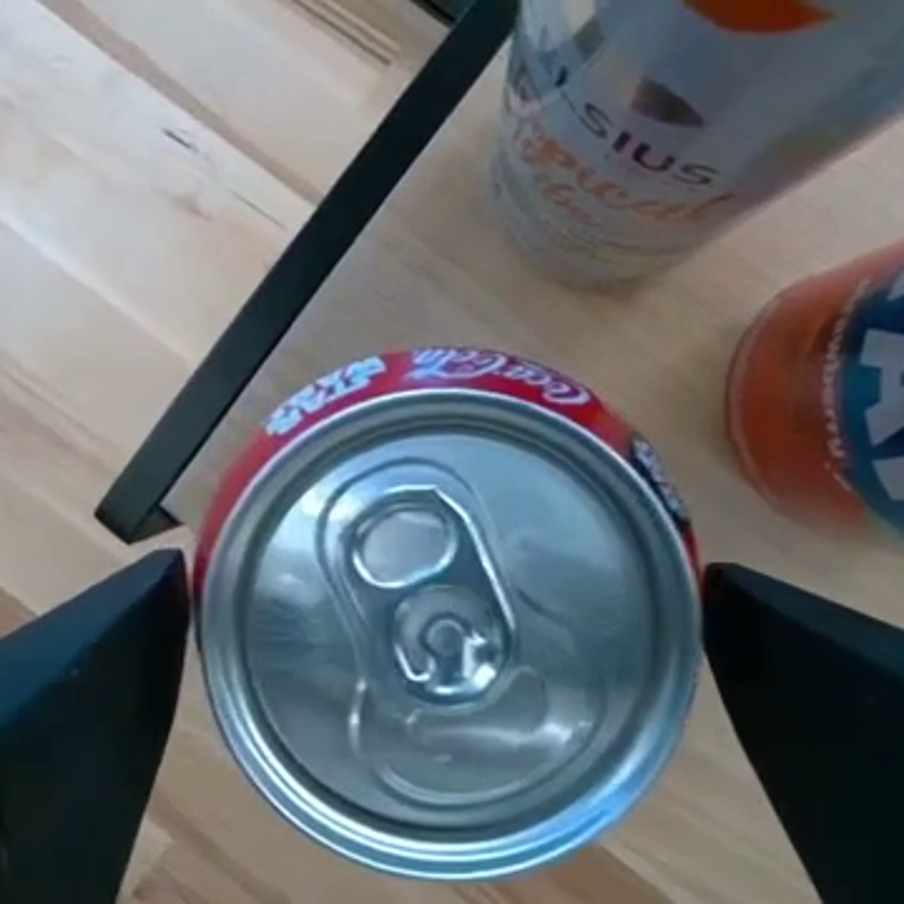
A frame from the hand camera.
Query: Would nudging the red cola can at column 448, row 553 rightward in the camera's view give it more room from the white can at column 686, row 101?
Result: No.
Query: If your gaze crosses the photo side to side and lands on the red cola can at column 448, row 553 earlier than the white can at column 686, row 101, which edge is it heading toward, left or right?
Result: Right.
